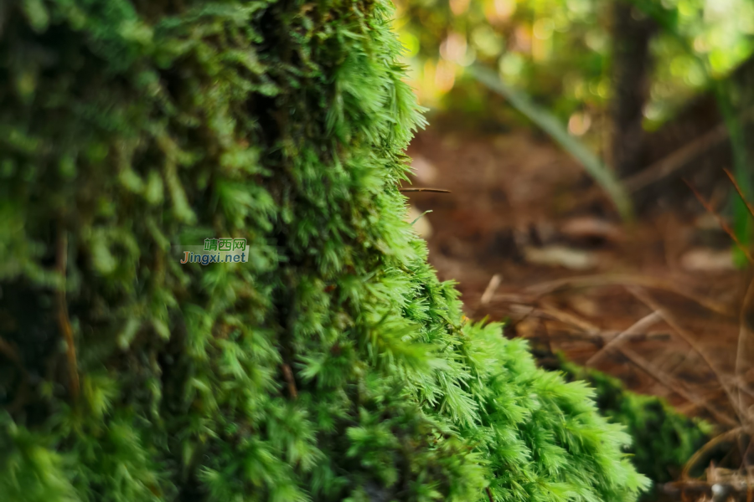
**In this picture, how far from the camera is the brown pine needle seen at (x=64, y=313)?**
Roughly 13.2cm.

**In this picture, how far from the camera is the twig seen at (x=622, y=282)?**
Roughly 31.3cm.

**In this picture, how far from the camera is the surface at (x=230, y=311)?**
Roughly 14.4cm.

